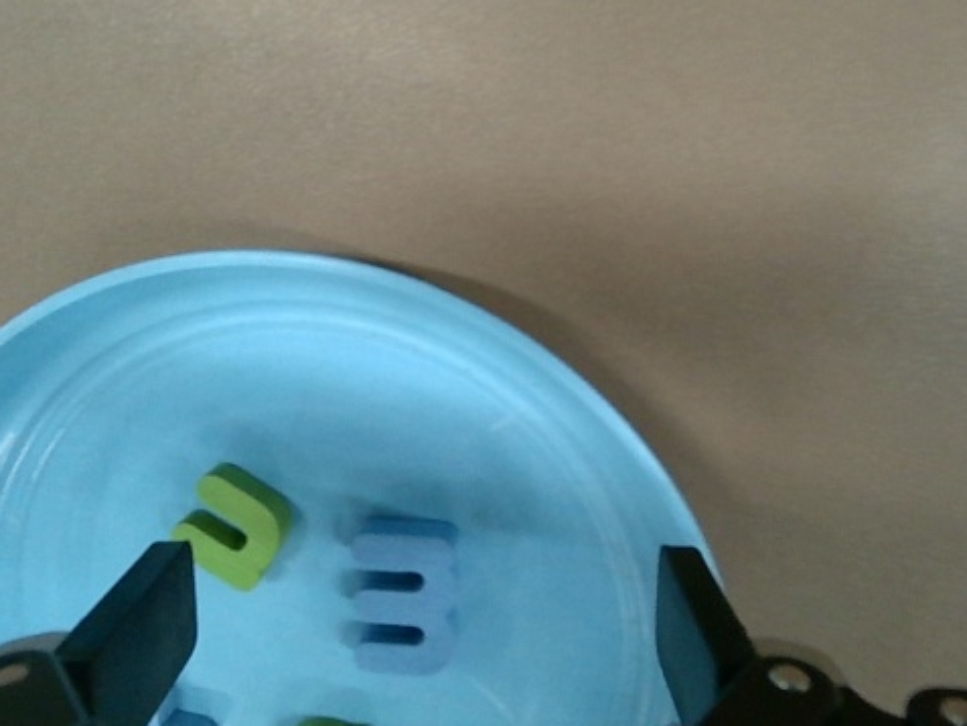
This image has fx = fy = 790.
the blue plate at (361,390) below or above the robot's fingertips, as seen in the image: Above
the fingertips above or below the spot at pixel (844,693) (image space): Above
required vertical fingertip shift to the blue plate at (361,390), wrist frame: Up by 3.8 centimetres
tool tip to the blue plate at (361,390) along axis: 2.1 centimetres
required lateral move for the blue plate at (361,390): Left
